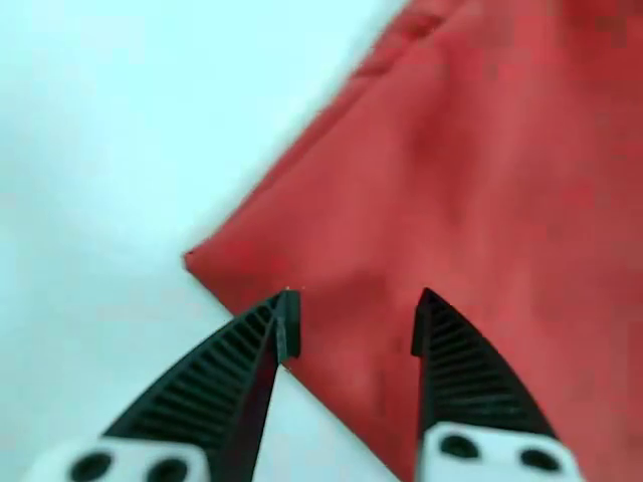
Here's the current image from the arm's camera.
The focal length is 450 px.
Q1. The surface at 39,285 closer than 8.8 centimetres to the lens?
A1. Nope

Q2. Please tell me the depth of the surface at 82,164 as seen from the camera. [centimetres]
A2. 16.8 centimetres

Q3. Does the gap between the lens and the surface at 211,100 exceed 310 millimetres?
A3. Nope

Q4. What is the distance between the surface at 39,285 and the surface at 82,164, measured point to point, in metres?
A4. 0.053 metres

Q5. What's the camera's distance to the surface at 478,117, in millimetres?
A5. 152 millimetres

